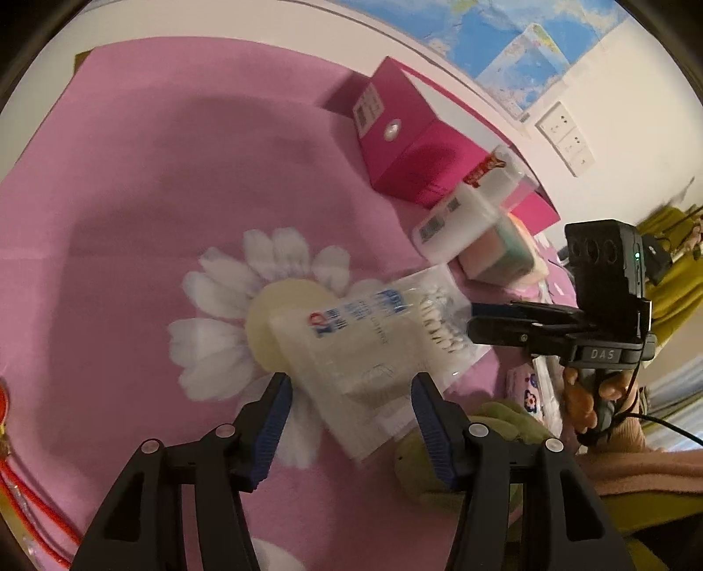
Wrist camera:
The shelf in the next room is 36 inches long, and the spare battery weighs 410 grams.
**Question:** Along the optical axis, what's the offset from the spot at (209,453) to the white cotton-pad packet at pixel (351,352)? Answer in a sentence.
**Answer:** Along the optical axis, the white cotton-pad packet at pixel (351,352) is offset behind the spot at (209,453) by 8.5 cm.

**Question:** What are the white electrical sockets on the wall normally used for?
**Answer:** They are used to plug in electrical devices and supply them with power.

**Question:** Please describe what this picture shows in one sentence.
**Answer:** A tabletop with a pink flowered cloth holds a clear and white plastic packet, a bright pink box and white bottles, with open black gripper jaws at the bottom and another black gripping device held by a hand at the right.

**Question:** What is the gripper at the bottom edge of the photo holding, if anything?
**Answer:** Nothing; its jaws are open.

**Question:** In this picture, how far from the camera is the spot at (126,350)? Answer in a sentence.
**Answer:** The distance from the camera to the spot at (126,350) is 9.1 cm.

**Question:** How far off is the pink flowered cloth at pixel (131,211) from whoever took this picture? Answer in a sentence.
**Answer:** The estimated depth of the pink flowered cloth at pixel (131,211) from the camera is 11.5 cm.

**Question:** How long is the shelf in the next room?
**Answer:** 36 inches

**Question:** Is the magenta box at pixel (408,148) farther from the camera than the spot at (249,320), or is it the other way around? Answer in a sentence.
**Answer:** Between the magenta box at pixel (408,148) and the spot at (249,320), the object deeper in the scene is the magenta box at pixel (408,148).

